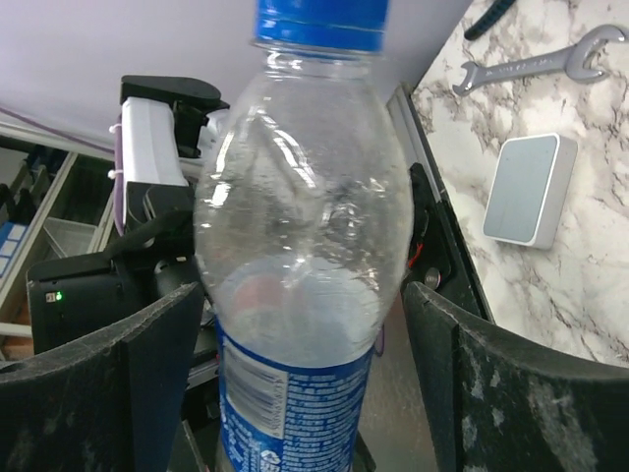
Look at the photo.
Is the straight-line distance from the robot's fingertips to the bottle at pixel 305,216 at most 100mm? Write 1 for yes and 0 for no. 1
In the wrist camera's frame, what's the left/right, up/down and forward/back translation from the blue cap at pixel 350,25 to the bottle at pixel 305,216? Left: 10mm, then down: 42mm, then forward: 11mm
